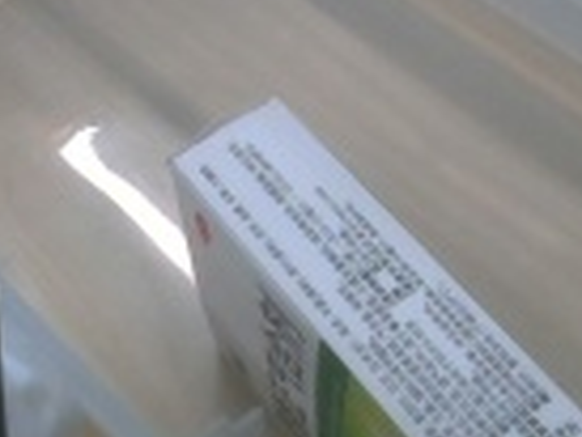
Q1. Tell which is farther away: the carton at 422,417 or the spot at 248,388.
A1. The spot at 248,388.

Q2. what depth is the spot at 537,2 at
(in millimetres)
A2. Approximately 334 millimetres.

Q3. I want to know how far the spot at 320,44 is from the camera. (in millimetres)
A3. Approximately 327 millimetres.

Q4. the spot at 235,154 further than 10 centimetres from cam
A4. Yes.

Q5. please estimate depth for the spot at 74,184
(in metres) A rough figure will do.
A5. Approximately 0.30 metres.

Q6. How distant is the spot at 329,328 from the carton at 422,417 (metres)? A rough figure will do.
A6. Approximately 0.02 metres.

